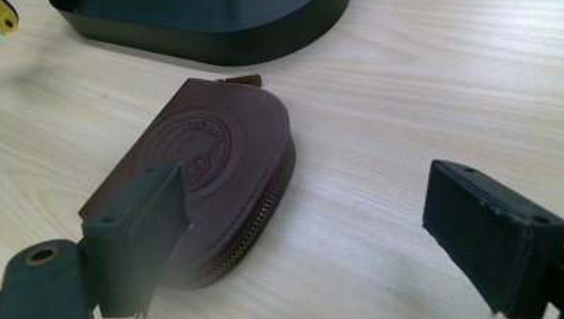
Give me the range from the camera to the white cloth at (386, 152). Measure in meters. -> White cloth not found.
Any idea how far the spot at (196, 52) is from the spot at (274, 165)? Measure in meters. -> 0.125
